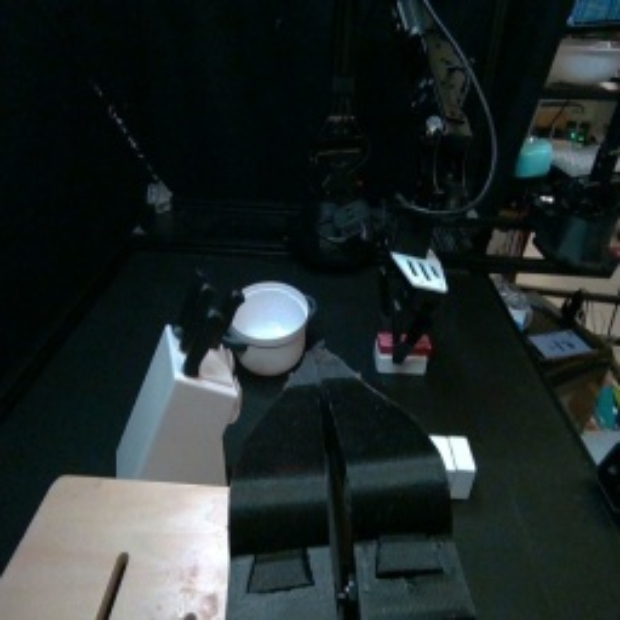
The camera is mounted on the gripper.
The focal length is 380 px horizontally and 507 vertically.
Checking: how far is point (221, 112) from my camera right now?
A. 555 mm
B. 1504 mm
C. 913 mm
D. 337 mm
C
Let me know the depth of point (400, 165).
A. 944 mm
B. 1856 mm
A
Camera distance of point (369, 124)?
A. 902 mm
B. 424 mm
A
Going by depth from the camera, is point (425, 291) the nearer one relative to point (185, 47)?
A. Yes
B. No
A
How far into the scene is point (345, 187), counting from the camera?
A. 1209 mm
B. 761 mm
B
